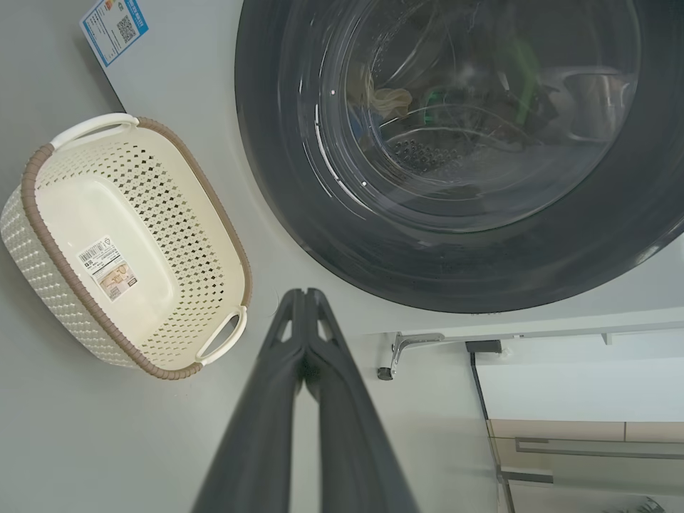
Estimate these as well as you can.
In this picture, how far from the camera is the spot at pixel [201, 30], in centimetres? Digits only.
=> 41.1
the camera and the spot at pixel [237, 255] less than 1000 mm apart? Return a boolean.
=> true
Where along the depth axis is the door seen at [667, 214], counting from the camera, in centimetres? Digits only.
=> 34.5
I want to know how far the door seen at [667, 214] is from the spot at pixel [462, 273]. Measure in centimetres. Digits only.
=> 19.5
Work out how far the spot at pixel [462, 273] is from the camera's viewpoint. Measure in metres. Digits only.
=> 0.441
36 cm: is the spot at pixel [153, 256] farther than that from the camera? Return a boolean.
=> true
